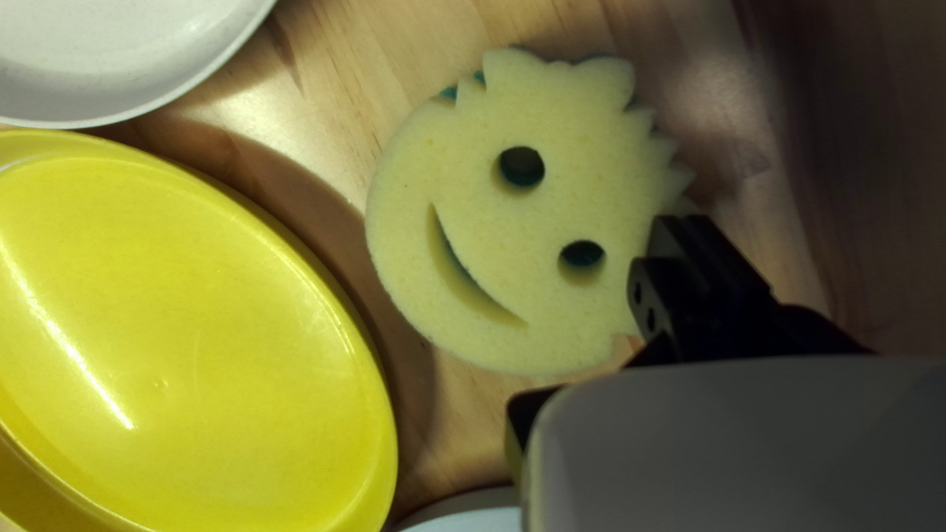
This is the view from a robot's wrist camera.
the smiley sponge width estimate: 8 cm
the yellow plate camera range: 26 cm
